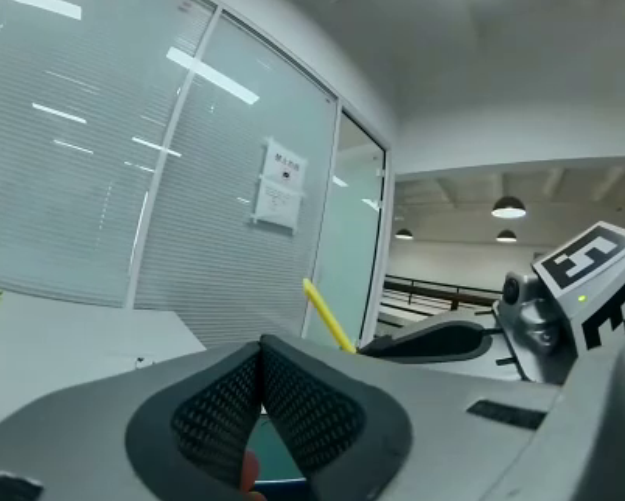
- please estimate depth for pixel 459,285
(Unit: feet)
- About 17.7 feet.
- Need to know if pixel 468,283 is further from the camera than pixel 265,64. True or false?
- True.
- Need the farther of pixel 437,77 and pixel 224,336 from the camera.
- Pixel 437,77.
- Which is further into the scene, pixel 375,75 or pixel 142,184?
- Pixel 375,75.
